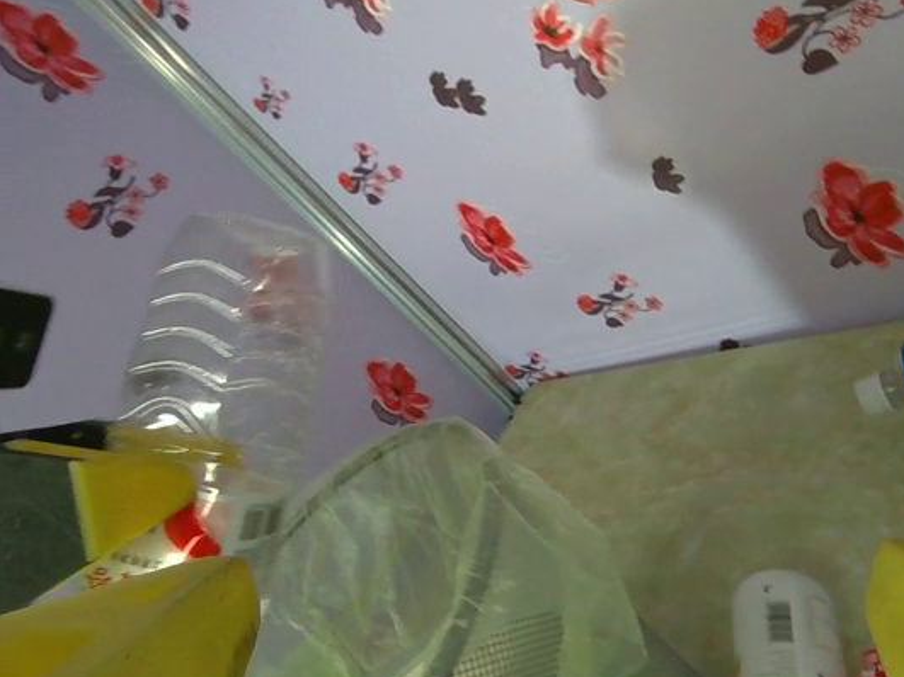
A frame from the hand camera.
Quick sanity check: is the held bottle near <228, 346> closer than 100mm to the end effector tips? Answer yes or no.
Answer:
no
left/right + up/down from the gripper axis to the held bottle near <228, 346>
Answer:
130mm to the left; 48mm down
